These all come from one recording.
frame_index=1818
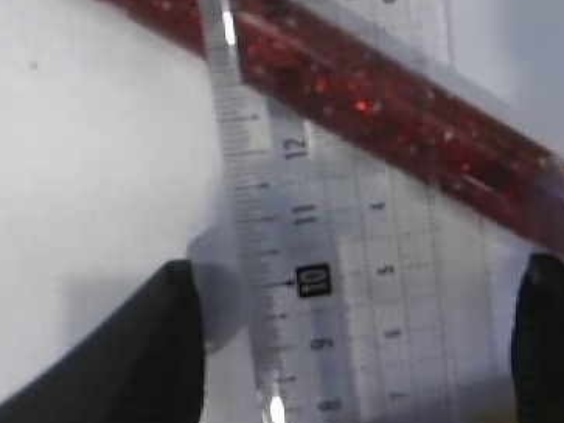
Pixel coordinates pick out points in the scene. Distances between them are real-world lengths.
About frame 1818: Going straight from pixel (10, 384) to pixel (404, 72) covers 81 mm.
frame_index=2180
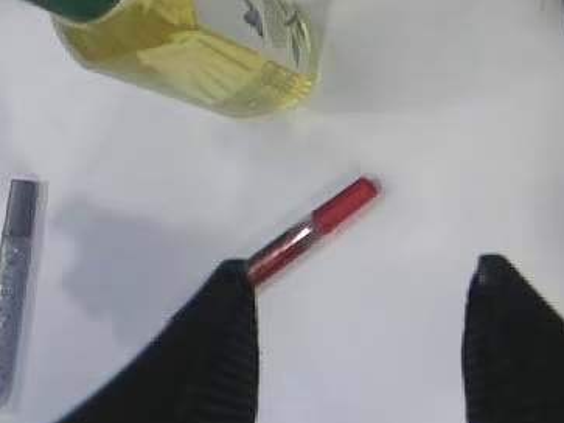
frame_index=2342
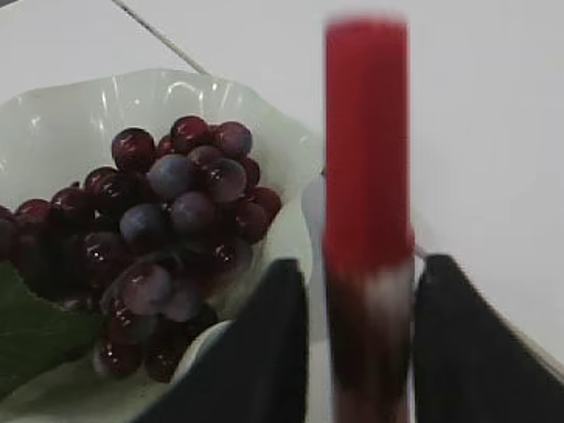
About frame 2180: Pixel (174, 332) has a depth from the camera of 98 mm.
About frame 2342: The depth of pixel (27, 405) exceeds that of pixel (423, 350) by 234 mm.
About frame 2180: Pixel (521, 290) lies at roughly 104 mm from the camera.
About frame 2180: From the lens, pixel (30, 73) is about 483 mm away.
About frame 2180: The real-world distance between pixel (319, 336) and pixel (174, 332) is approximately 296 mm.
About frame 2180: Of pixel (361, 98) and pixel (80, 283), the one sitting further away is pixel (80, 283).
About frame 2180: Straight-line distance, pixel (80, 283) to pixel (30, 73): 134 mm.
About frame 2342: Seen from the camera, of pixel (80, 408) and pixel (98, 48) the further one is pixel (98, 48).
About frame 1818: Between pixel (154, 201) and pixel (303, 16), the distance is 39 mm.
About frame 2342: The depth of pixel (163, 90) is 420 mm.
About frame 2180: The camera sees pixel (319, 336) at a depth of 388 mm.
